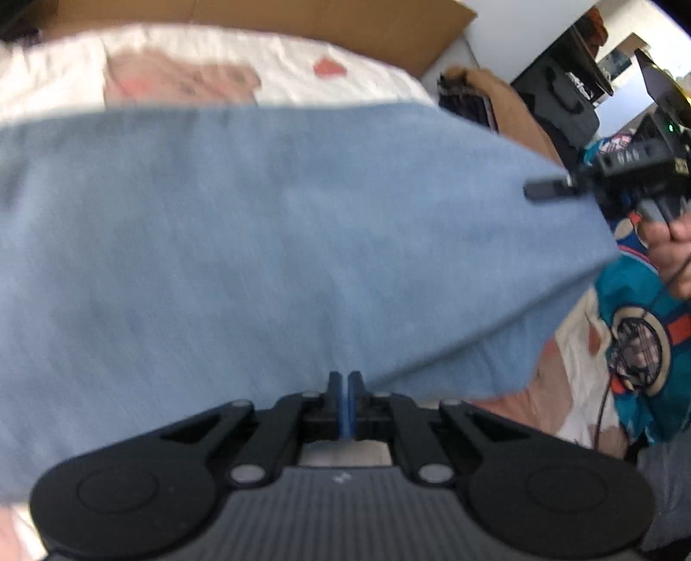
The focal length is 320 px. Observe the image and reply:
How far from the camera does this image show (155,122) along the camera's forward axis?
17.8 centimetres

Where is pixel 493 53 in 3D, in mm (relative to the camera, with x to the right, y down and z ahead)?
(321, -541, 487)

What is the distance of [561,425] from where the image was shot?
0.314m

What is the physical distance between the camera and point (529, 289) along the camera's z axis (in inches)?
7.46

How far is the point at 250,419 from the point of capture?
8.6 cm

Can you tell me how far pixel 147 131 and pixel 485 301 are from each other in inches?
10.26

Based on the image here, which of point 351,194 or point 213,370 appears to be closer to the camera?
point 213,370

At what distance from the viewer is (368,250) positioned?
0.685 feet

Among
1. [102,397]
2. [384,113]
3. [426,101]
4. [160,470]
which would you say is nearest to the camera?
[160,470]

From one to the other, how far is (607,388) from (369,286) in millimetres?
529

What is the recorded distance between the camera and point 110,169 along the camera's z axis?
0.501 ft

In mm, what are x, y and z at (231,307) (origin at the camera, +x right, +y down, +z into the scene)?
(-65, 3, 174)

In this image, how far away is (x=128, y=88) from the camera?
0.700ft

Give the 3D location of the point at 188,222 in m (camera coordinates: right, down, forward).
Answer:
(-0.099, -0.050, 0.182)

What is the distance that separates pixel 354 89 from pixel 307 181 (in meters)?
0.264

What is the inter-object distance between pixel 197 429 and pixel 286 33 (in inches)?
23.38

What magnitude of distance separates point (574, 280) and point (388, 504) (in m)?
0.221

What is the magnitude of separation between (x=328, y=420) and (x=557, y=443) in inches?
2.58

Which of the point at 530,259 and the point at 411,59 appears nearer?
the point at 530,259

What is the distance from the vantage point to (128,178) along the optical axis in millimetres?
161

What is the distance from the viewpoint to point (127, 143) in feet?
0.534

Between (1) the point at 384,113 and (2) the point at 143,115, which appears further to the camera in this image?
(1) the point at 384,113

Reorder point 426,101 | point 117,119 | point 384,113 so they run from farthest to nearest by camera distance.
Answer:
point 426,101 → point 384,113 → point 117,119
